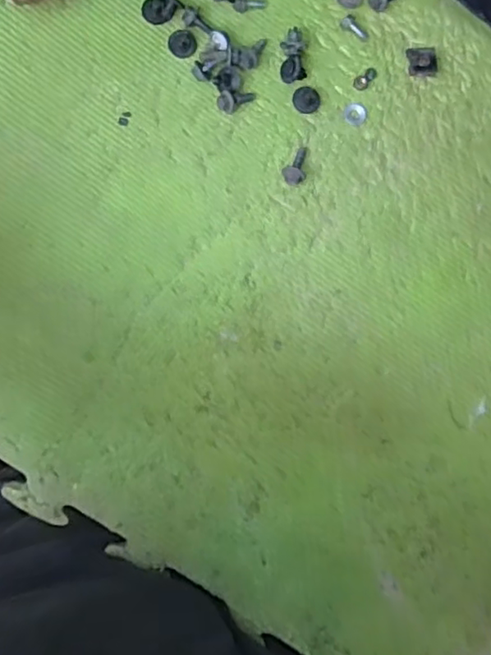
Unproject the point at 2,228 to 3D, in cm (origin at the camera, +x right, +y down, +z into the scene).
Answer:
(-15.9, -6.5, 38.3)

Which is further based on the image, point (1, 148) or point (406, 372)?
point (406, 372)

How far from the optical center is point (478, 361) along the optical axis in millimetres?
417

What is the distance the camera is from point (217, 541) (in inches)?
16.86

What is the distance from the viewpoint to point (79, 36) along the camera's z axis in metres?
0.375

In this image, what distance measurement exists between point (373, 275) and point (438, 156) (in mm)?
99

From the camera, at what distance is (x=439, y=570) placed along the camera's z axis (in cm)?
43.5

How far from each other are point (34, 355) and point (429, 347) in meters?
0.265

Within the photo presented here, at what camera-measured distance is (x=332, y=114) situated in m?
0.404

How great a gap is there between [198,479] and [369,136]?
10.42 inches

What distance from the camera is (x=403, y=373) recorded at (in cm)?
41.5

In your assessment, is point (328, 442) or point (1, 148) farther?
point (328, 442)

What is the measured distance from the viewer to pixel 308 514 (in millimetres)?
426

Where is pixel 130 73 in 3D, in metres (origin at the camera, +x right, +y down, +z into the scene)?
(-0.079, -0.173, 0.384)

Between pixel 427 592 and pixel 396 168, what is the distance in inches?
11.44

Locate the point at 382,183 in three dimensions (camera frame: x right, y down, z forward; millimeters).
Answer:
(97, -102, 408)

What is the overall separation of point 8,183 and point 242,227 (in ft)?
0.513

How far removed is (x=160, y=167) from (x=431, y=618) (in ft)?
1.170

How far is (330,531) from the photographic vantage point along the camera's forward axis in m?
0.429

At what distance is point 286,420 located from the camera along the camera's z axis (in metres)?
0.417
